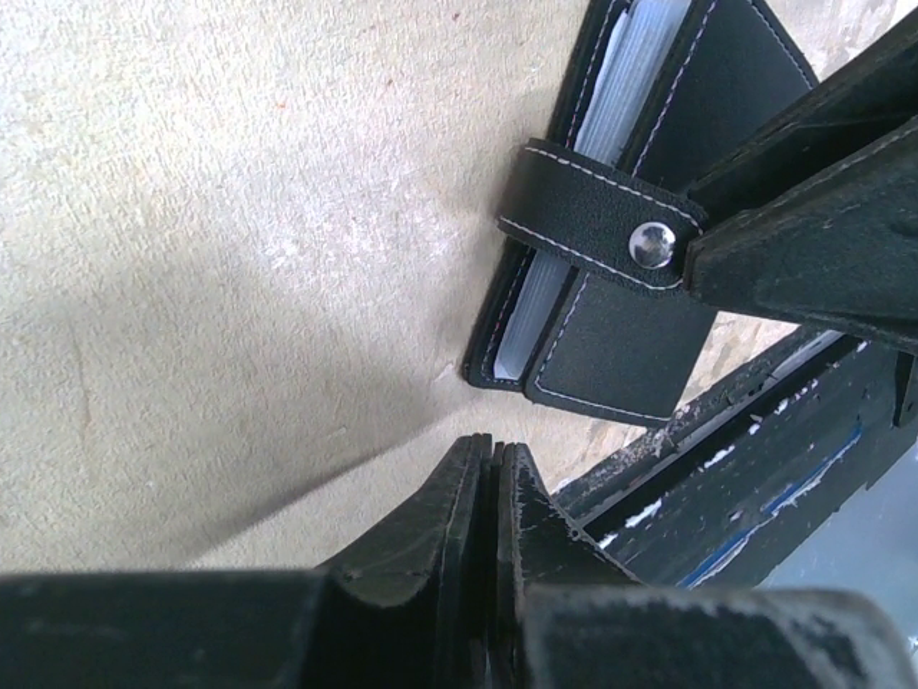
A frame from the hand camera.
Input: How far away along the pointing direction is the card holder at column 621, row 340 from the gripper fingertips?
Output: About 33 mm
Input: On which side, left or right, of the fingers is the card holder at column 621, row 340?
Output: Right
